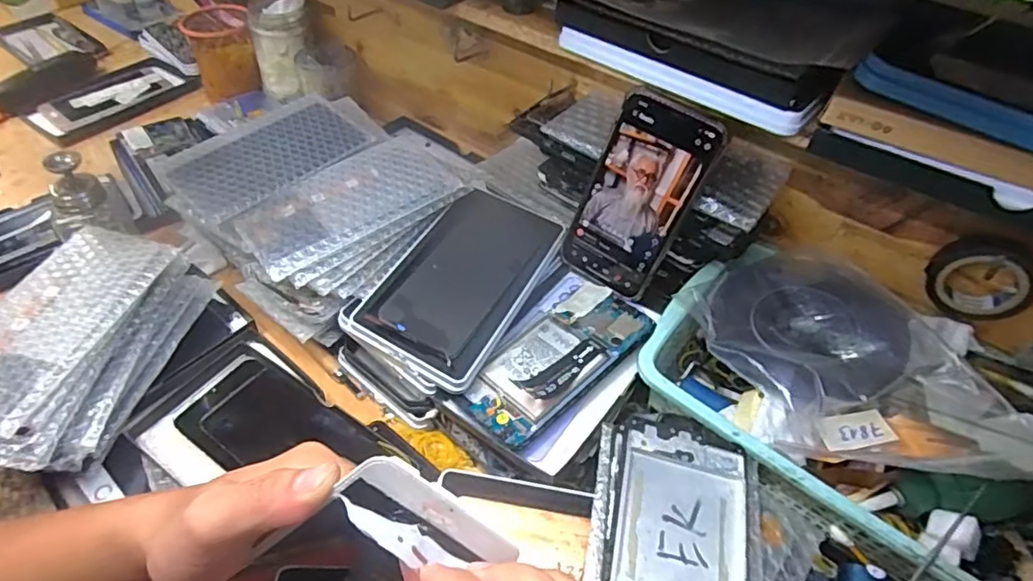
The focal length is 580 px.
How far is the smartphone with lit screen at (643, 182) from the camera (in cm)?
44.2
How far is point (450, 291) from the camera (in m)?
0.46
